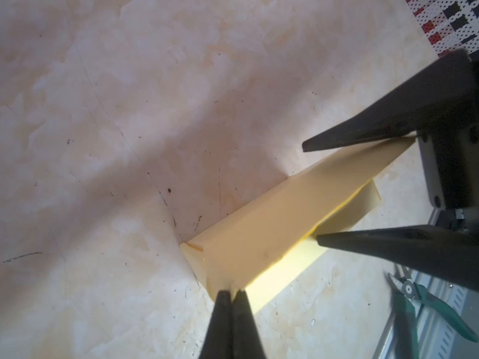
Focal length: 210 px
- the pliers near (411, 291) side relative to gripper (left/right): right
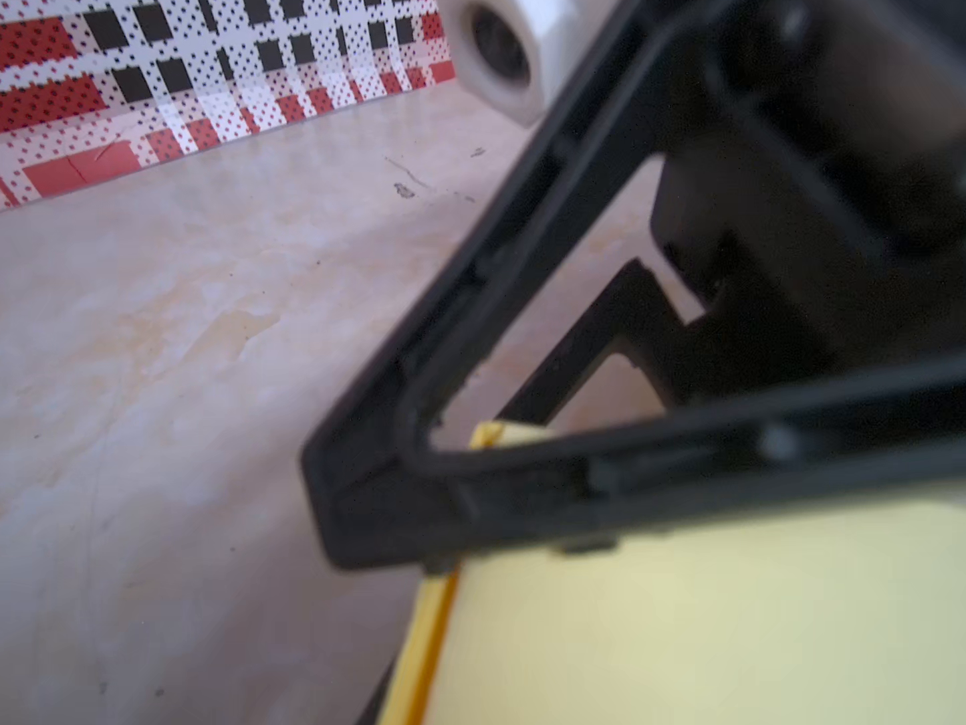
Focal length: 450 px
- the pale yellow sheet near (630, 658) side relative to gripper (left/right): right
